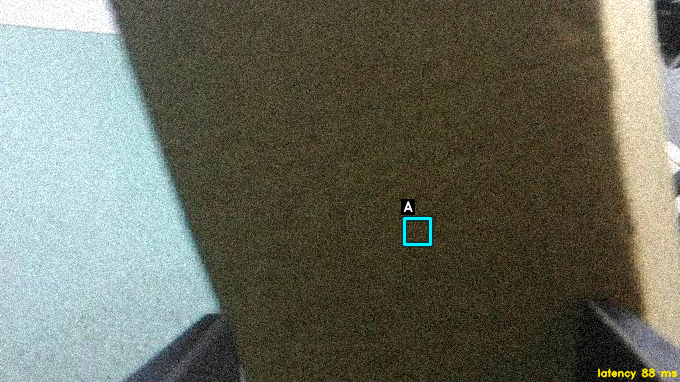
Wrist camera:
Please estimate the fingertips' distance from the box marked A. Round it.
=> 2 centimeters
